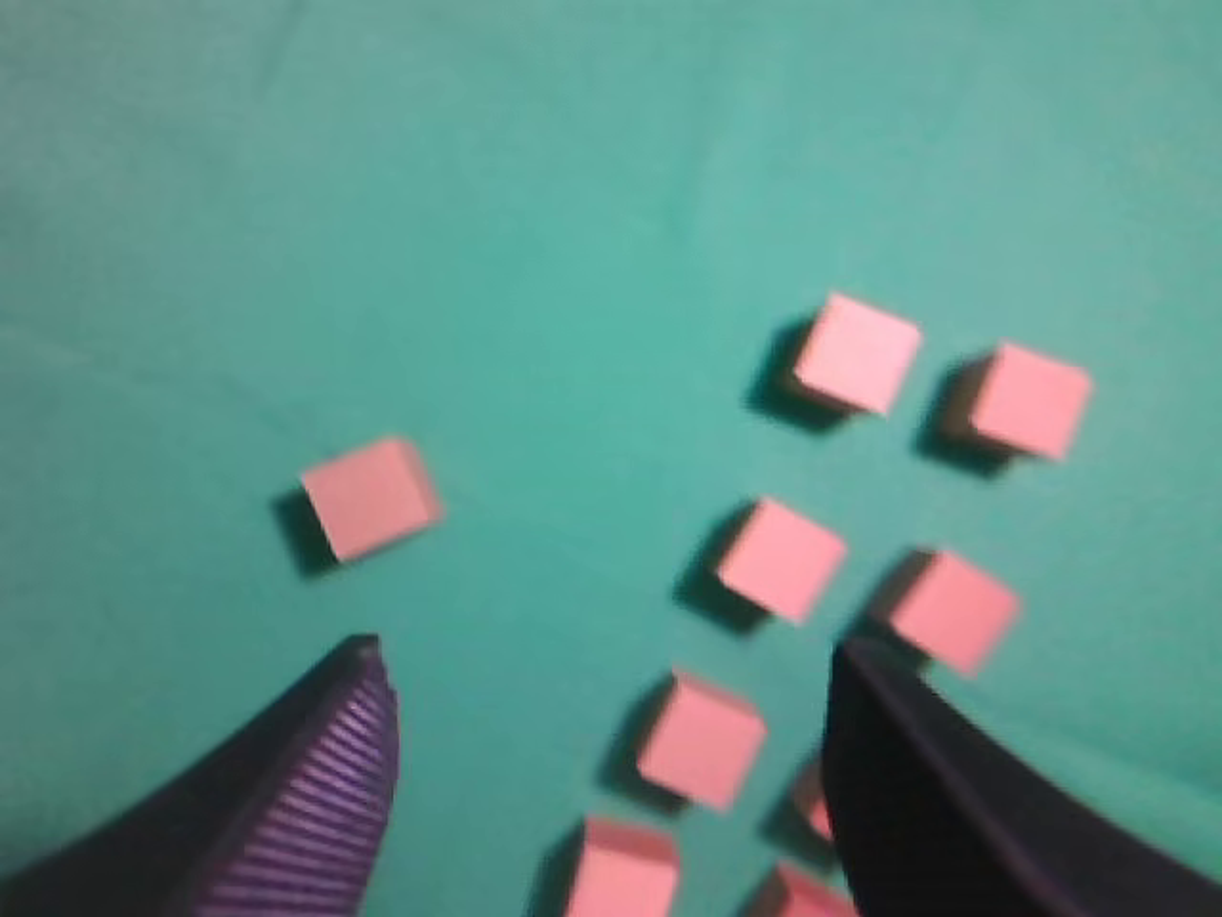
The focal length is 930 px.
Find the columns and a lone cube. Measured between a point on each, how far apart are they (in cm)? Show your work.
Columns: pixel (779, 558), depth ≈ 29.2 cm
Lone cube: pixel (369, 497), depth ≈ 28.9 cm
Gap in the image plane ≈ 12.9 cm
Depth gap = 29.2 - 28.9 = 0.3 cm
Total distance = √(gap in the image plane² + depth gap²) = √(12.9² + 0.3²) = 12.9 cm
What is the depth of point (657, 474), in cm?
32.2
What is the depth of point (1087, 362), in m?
0.333
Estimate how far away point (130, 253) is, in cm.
31.8
